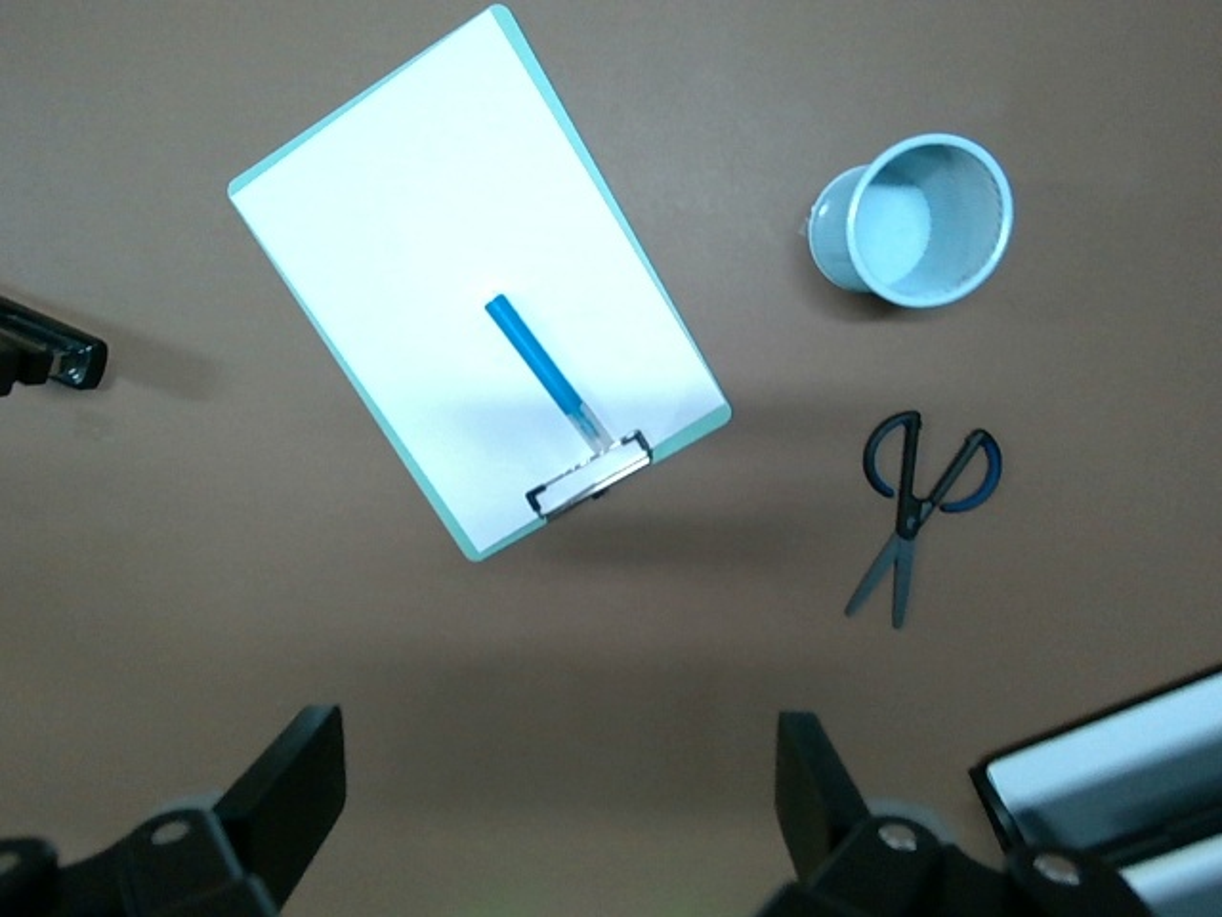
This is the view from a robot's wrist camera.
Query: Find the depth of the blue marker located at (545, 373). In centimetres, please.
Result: 50.1 cm
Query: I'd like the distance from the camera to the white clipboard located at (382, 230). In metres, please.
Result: 0.496 m
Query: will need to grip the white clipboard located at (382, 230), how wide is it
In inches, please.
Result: 8.7 in
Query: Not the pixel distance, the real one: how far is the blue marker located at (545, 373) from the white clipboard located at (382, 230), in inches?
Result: 5.7 in
